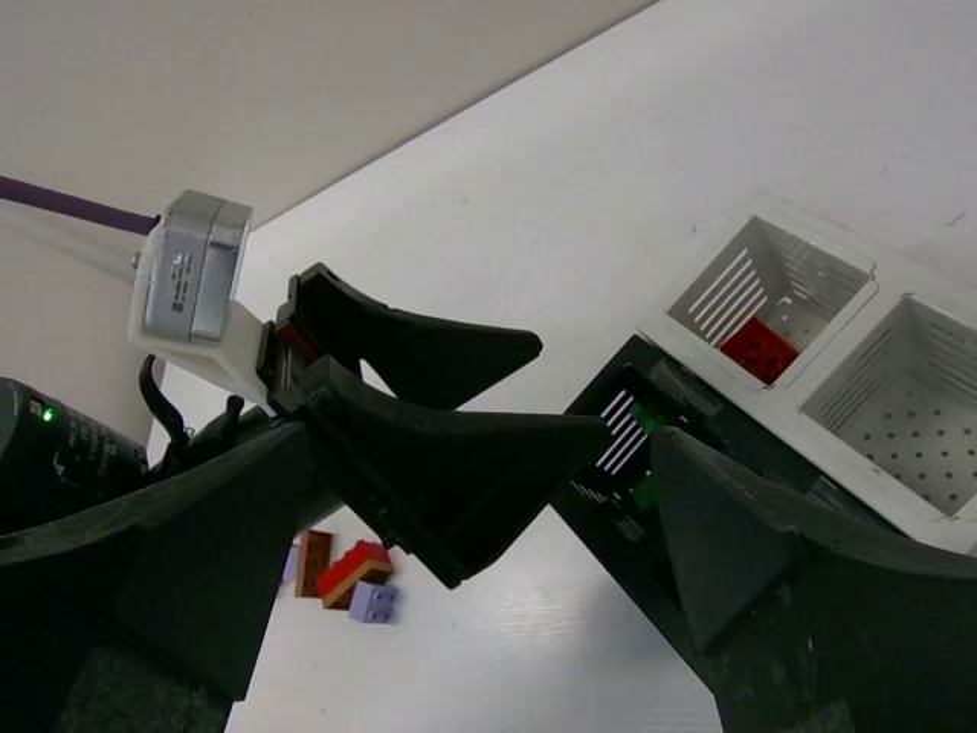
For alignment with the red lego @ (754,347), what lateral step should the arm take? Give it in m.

0.172 metres to the right

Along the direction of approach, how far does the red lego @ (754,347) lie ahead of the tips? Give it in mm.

approx. 182 millimetres

